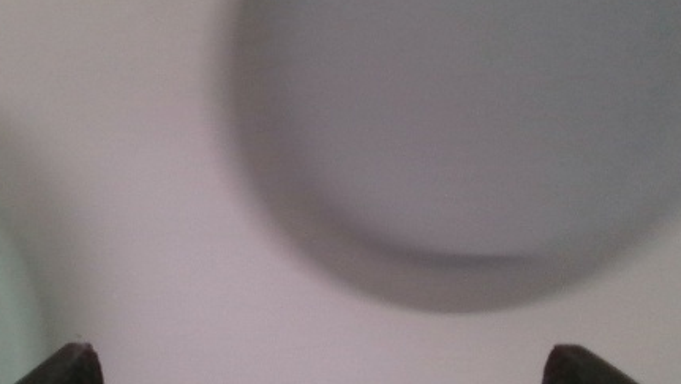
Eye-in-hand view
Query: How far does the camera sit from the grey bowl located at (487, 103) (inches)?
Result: 11.0 inches
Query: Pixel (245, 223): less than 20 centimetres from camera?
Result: no
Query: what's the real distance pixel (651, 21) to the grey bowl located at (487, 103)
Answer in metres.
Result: 0.065 metres
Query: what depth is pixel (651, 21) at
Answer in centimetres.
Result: 27.7 centimetres
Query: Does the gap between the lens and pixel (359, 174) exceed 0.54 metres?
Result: no
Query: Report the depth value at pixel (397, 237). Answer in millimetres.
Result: 280 millimetres
